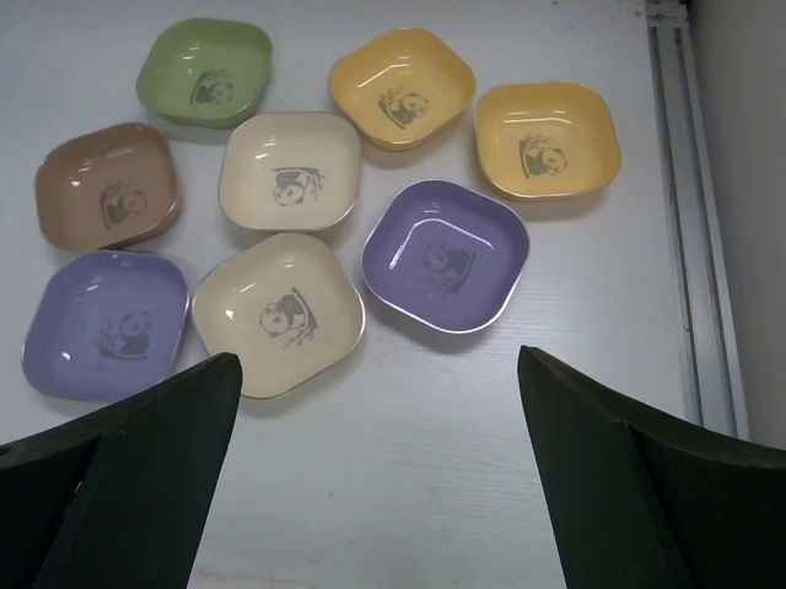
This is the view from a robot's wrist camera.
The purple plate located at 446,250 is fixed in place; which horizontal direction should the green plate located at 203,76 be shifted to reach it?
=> right
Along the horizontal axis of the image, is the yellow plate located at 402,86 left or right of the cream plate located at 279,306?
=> right
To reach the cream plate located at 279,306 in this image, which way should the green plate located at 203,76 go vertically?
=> down
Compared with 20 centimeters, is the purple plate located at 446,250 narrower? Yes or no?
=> Yes.
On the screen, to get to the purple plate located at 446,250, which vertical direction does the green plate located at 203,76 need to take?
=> down
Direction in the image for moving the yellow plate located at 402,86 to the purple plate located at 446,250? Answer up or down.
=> down
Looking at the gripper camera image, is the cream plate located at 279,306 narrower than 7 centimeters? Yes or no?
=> No.
